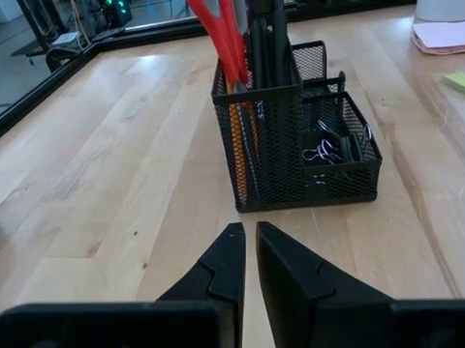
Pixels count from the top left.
closer to fingertips, the orange pencils located at (238, 159) vs the black pens located at (268, 43) = The orange pencils.
the tiny black binder clips located at (329, 146) horizontal side vs hand = Right.
the tiny black binder clips located at (329, 146) forward distance from tips along the tool axis = 0.156 metres.
